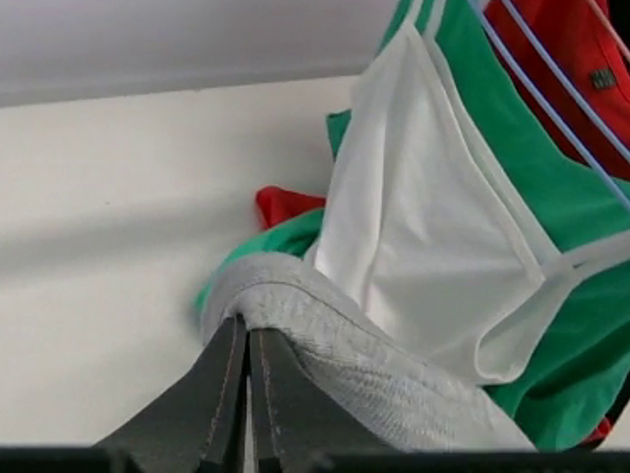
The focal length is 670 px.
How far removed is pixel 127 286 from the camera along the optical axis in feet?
1.88

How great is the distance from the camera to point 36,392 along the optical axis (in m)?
0.49

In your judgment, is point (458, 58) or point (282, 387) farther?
point (458, 58)

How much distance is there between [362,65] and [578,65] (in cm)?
40.6

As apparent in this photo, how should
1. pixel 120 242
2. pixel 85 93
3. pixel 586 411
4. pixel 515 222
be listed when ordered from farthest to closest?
pixel 85 93 → pixel 120 242 → pixel 586 411 → pixel 515 222

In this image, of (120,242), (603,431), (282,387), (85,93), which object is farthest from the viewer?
(85,93)

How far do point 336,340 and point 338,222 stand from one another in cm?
37.0

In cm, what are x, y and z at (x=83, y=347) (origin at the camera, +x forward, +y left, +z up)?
(52.8, 19.1, -9.1)

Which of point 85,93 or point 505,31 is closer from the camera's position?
point 505,31

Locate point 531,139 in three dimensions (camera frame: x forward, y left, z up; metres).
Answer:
(0.453, -0.142, 0.064)

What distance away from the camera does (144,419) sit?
8.8cm

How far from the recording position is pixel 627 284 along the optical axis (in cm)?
39.3

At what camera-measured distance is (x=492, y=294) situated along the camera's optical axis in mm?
428

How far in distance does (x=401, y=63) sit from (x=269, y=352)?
40.8 centimetres

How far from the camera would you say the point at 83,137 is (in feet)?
2.13

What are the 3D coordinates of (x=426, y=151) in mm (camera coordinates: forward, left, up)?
(482, -78, 60)

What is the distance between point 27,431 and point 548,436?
38.5 centimetres

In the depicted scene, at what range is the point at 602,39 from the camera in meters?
0.49

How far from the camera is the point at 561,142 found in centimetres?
48.8

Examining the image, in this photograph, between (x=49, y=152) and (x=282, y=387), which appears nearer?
(x=282, y=387)

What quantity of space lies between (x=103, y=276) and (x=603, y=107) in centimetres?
41.8

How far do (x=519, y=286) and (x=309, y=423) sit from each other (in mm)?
353

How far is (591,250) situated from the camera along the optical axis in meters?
0.38
